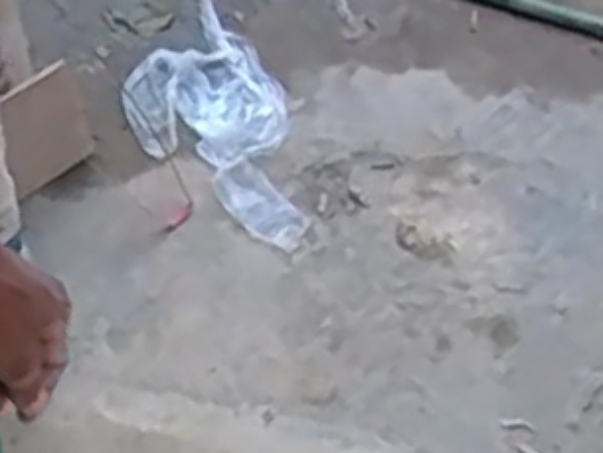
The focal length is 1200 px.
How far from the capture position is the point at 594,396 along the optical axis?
5.052ft

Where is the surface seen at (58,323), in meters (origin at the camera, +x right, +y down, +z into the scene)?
(-0.145, 0.058, 0.706)

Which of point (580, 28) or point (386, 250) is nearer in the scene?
point (386, 250)

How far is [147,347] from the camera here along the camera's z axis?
1528mm

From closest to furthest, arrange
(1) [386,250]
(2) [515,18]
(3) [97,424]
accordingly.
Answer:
(3) [97,424], (1) [386,250], (2) [515,18]

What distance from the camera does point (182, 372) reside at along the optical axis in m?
1.515

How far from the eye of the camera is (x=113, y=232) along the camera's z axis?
1614 mm

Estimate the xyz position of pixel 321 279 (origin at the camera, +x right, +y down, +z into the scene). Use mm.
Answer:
(26, 72, 1624)

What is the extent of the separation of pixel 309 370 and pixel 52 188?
1.434 feet

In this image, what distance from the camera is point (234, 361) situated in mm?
1542

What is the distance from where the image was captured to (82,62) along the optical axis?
1731 mm

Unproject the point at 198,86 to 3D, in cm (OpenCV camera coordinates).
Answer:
(-15.0, -20.3, 175.8)

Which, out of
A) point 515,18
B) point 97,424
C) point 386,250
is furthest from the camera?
point 515,18

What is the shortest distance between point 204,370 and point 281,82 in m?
0.491

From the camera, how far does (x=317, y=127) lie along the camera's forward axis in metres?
1.757

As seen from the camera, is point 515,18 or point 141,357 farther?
point 515,18

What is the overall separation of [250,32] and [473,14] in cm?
34.7

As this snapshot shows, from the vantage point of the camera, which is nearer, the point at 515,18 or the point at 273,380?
the point at 273,380

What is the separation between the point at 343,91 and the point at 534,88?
287 millimetres

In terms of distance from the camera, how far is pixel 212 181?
166.2cm

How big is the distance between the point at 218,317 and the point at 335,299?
0.159 metres

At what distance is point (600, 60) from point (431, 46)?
26.1cm

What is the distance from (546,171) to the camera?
68.74 inches
